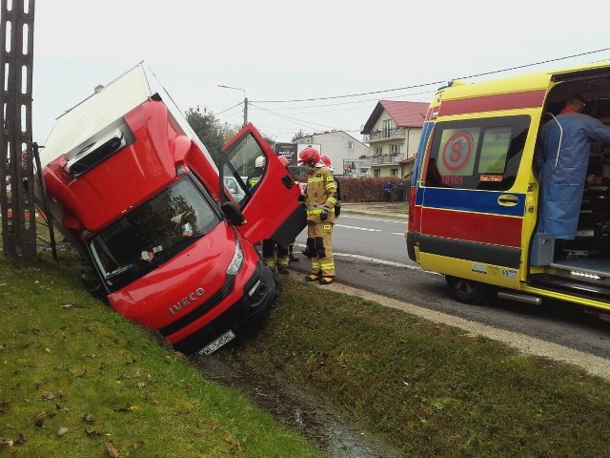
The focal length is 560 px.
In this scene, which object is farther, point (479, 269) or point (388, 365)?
point (479, 269)

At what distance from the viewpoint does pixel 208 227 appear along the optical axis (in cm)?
679

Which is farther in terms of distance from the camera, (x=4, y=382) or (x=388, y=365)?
(x=388, y=365)

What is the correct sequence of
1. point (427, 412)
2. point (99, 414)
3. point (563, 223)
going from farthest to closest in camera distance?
point (563, 223), point (427, 412), point (99, 414)

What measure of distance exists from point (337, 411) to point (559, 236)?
2.91m

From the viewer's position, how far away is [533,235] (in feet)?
19.6

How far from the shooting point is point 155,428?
387 cm

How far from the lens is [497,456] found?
4098mm

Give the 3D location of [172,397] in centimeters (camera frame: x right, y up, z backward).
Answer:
(-106, -134, -450)

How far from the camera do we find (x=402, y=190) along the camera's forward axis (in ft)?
118

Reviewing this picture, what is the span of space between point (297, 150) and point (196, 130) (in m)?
14.8

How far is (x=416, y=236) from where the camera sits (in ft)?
23.9

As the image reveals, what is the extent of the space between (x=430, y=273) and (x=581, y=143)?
362cm

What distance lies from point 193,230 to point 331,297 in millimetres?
1946

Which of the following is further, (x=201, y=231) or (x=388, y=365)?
(x=201, y=231)

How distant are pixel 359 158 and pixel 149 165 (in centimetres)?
6911

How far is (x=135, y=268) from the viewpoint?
256 inches

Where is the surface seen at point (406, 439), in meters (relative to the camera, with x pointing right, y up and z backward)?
(0.84, -1.73, -4.65)

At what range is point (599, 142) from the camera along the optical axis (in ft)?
19.5

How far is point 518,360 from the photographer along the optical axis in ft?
15.7

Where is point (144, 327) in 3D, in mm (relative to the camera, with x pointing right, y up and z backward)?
(-1743, -1070, -6117)

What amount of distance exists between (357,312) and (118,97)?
4664mm

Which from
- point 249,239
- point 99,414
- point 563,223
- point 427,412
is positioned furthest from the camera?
point 249,239
